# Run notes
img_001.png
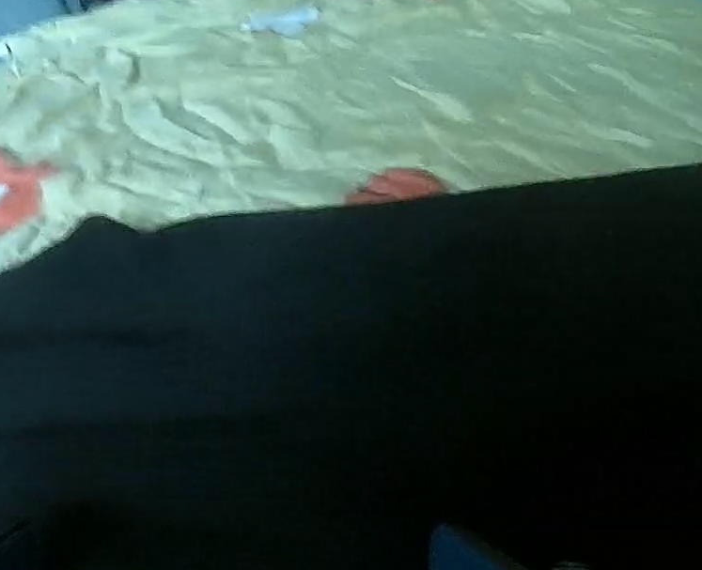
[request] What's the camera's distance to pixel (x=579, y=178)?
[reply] 26.0 centimetres.
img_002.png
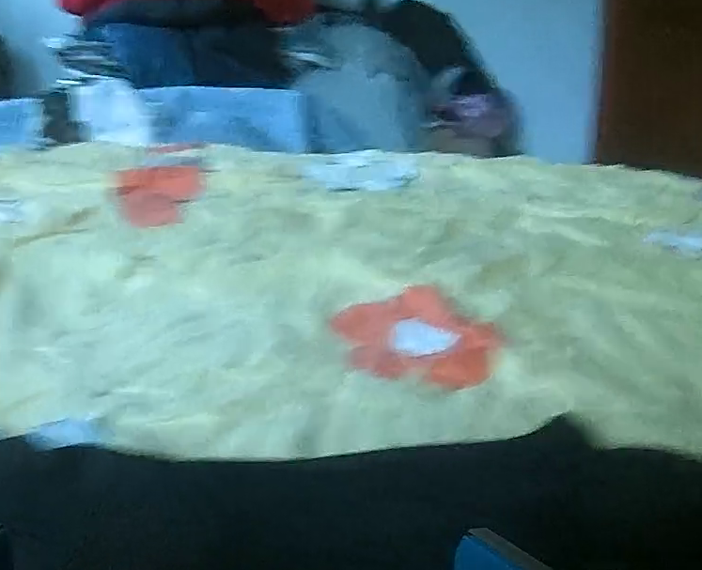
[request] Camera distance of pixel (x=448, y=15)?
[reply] 220.2 centimetres.
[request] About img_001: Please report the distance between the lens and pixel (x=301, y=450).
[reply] 16.6 centimetres.
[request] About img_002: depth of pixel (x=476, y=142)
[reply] 208.1 centimetres.
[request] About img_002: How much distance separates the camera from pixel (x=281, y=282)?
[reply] 42.0 centimetres.
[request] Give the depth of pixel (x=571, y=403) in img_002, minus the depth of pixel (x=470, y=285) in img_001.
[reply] 10.5 centimetres.
